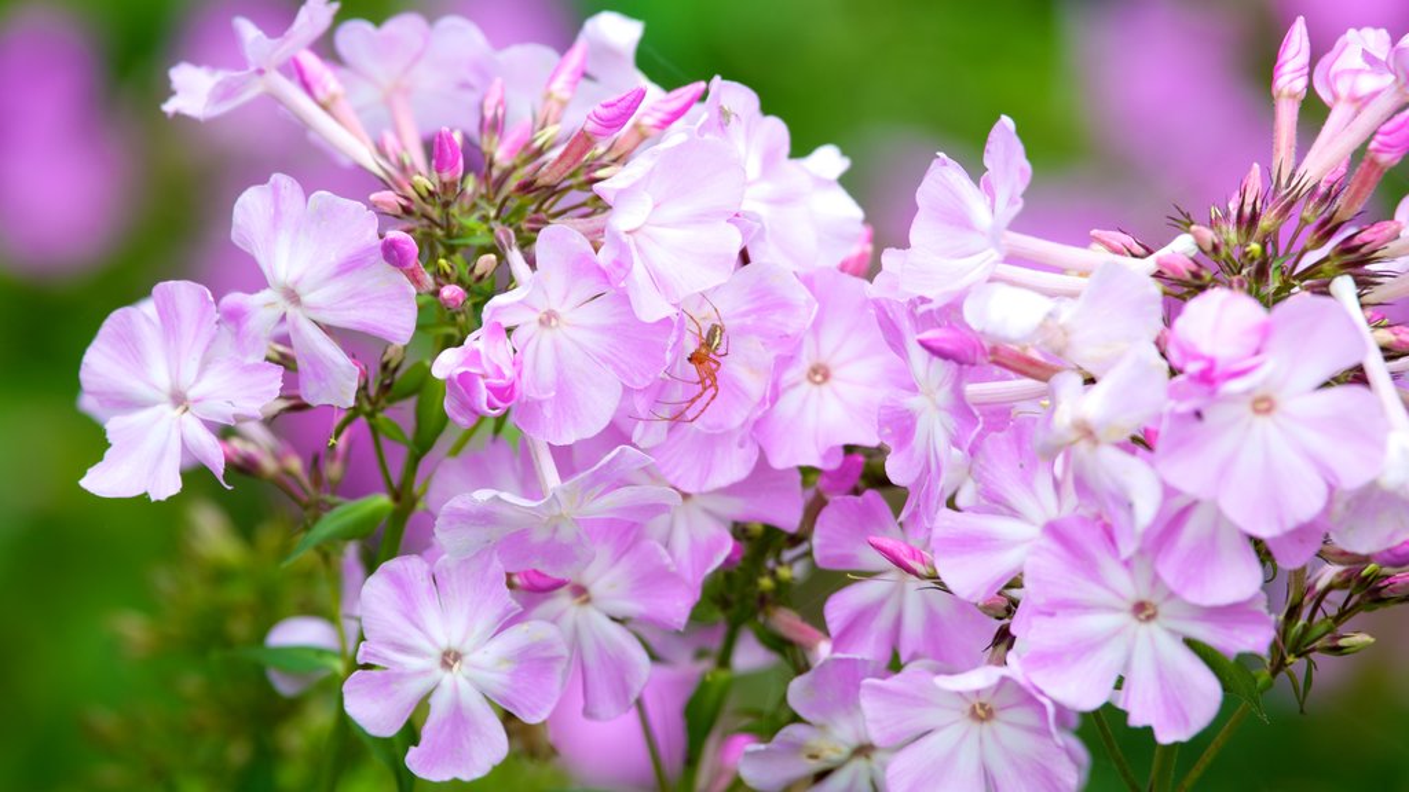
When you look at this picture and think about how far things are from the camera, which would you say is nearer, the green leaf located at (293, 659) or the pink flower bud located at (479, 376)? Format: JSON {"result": "pink flower bud"}
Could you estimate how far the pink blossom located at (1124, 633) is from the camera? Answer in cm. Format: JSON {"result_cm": 25.4}
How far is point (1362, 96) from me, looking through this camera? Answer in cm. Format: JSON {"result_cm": 28.1}
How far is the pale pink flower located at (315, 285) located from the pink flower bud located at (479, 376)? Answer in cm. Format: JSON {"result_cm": 2.2}
